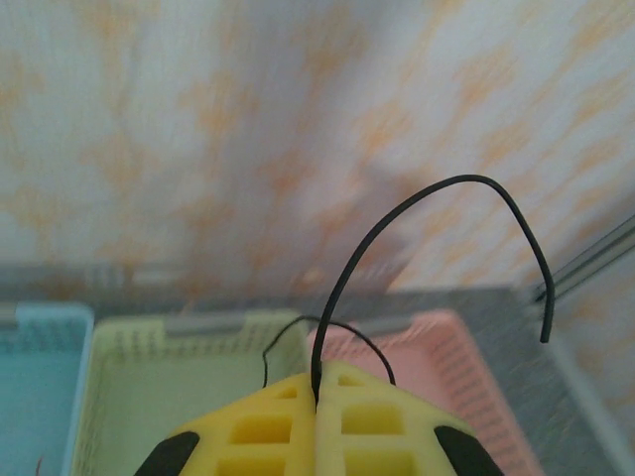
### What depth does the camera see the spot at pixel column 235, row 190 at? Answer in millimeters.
368 millimeters.

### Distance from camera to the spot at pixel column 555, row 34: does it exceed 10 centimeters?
Yep.

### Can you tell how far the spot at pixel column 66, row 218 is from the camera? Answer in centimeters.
35.0 centimeters.

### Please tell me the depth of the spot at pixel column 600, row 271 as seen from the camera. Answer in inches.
25.3 inches.

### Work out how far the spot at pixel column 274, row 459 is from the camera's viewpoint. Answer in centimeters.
5.9 centimeters.

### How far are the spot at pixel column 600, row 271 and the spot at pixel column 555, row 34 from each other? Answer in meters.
0.494 meters.

